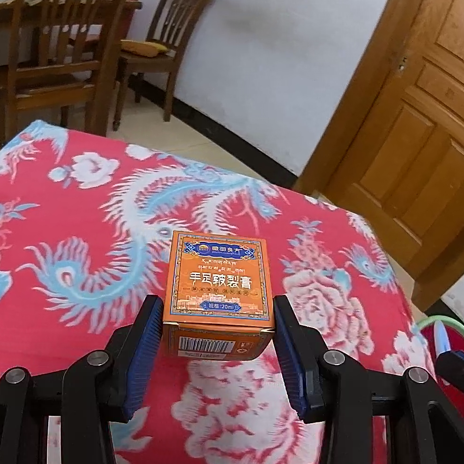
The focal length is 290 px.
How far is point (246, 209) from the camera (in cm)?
35.7
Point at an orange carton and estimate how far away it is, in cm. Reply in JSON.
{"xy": [219, 293], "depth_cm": 11.3}
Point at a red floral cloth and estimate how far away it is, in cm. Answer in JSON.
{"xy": [47, 255], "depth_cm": 21.6}
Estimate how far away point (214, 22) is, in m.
1.391
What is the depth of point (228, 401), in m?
0.181
